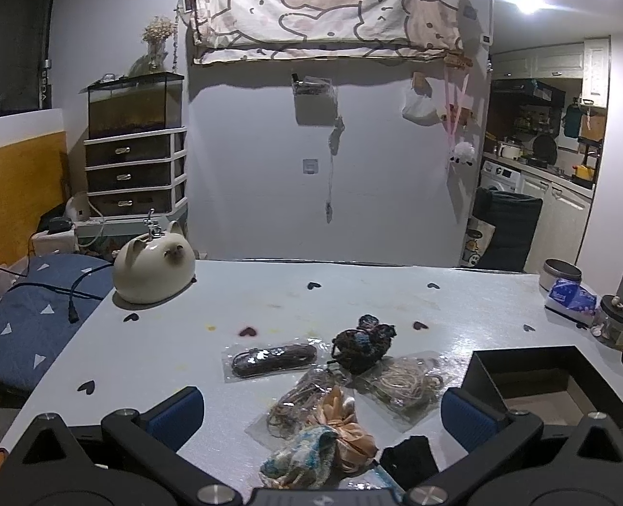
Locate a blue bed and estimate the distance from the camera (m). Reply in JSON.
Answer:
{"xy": [20, 321], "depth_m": 0.681}

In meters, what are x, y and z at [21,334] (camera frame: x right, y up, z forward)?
(-0.710, -0.165, 0.650)

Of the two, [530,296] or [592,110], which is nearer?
[530,296]

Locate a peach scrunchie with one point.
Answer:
(341, 420)

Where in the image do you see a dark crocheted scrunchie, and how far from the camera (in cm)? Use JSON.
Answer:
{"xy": [364, 343], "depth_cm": 45.4}

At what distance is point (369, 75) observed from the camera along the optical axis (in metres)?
1.205

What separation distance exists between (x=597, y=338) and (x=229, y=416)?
72.5 cm

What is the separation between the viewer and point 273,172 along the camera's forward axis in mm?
1348

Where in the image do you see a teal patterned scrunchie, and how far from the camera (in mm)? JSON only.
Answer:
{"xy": [302, 454], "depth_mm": 280}

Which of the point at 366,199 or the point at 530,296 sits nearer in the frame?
the point at 530,296

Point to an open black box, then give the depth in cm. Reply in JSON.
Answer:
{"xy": [548, 389], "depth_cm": 43.3}

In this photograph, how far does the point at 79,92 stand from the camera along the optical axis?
3.414 ft

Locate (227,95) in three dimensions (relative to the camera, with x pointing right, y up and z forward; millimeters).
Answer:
(-309, 592, 1223)

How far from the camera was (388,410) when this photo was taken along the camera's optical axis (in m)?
0.415

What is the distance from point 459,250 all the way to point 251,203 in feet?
2.938

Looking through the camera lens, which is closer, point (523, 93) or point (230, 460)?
point (230, 460)

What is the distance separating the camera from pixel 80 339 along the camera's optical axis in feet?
1.655

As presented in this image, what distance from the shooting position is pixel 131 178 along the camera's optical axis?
1.092 m

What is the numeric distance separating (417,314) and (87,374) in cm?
56.9

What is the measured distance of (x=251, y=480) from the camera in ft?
1.017

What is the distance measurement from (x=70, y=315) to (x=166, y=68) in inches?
37.75

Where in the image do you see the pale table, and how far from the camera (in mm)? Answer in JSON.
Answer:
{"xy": [275, 302], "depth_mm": 652}

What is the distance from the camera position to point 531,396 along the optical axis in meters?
0.424
